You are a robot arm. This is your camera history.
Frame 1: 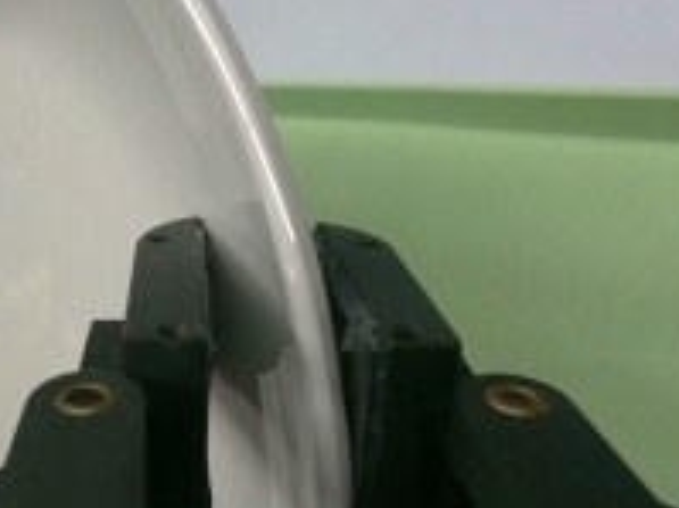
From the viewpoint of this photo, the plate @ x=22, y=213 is 16.7 cm away.
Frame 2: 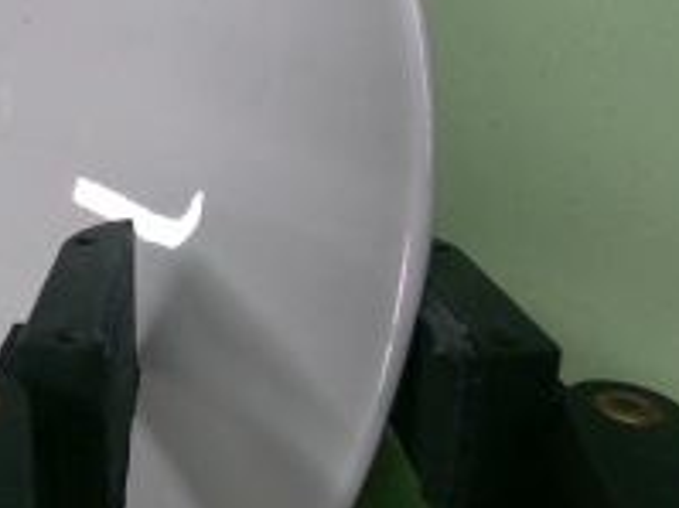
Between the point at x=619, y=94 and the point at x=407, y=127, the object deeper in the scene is the point at x=619, y=94.
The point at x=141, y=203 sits 9.9 cm from the camera.
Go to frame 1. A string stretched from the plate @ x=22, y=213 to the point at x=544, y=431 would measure 13.8 cm.
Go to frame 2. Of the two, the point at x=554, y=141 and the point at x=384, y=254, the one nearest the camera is the point at x=384, y=254.
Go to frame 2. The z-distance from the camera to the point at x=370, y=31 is 8.4 cm.
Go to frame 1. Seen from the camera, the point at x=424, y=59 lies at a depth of 27.6 cm.
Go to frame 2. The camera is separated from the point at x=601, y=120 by 14.2 cm.
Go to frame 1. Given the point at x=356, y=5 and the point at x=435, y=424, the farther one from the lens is the point at x=356, y=5.
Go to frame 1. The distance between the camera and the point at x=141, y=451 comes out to 5.9 cm.
